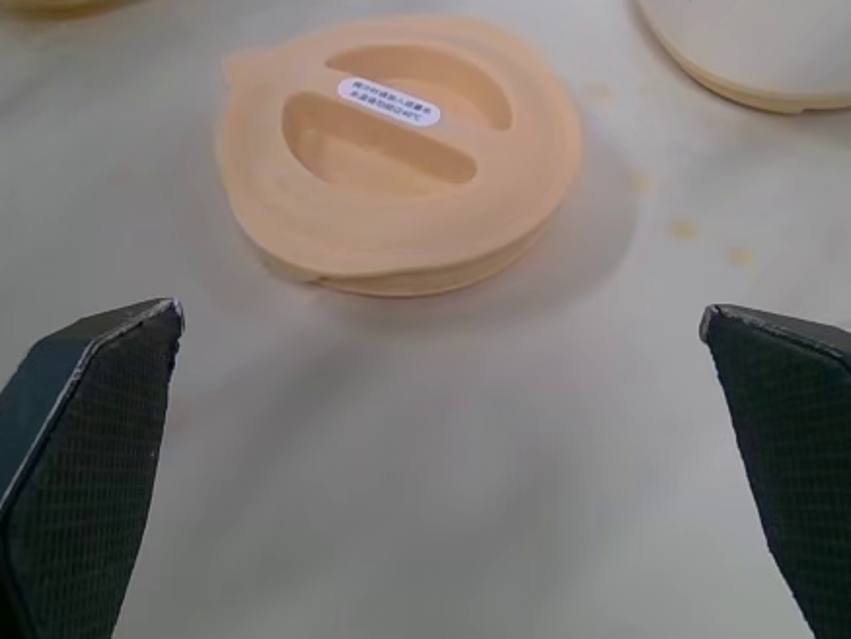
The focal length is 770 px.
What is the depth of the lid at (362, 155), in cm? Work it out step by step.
Physical span ≈ 12.2 cm
Endpoints: (219, 155), (579, 155)
Span in pixels = 579 - 219 = 360 px
Depth = focal length × physical span / span in pixels = 770 × 12.2 / 360 = 26.1 cm
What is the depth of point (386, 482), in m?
0.214
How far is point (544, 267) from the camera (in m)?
0.257
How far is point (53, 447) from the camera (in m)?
0.065
